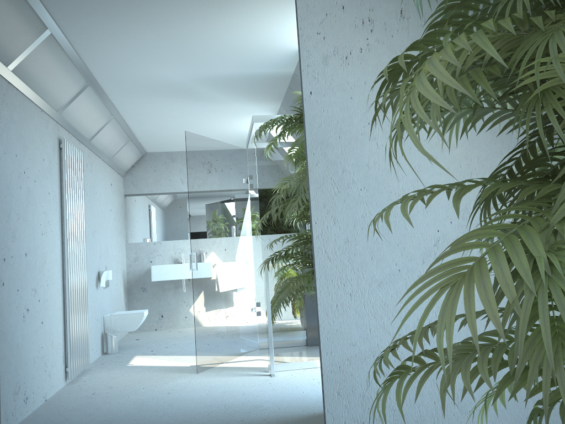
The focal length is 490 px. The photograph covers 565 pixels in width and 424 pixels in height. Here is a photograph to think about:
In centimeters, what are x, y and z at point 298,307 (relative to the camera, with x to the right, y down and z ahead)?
(6, 35, 178)

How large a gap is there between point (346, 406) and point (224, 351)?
481mm

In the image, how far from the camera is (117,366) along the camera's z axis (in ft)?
5.53

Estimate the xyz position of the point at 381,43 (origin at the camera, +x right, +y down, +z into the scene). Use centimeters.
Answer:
(38, -65, 190)

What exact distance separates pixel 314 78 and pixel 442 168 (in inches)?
52.9

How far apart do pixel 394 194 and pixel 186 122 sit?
82cm

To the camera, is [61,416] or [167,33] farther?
[167,33]

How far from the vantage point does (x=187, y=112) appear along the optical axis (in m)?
1.80

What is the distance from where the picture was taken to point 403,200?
866 mm

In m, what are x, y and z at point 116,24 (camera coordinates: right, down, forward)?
(-0.61, -0.69, 1.79)

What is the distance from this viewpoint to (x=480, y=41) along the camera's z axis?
2.07ft

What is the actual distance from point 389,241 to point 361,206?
168mm

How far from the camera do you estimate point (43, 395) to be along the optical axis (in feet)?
5.41

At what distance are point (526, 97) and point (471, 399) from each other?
4.66 feet

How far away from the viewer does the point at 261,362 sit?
1.75 m

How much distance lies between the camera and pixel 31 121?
5.66ft

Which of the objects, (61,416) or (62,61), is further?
(62,61)

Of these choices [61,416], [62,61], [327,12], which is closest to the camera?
[61,416]

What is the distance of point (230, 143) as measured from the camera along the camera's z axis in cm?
181

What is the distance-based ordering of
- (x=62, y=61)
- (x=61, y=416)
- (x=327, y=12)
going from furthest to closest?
(x=327, y=12), (x=62, y=61), (x=61, y=416)

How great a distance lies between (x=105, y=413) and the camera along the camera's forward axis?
5.47 feet

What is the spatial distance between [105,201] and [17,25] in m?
0.71
